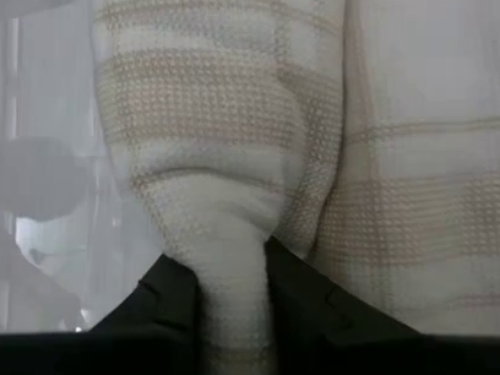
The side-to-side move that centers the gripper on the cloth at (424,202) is 4.9 cm to the right.
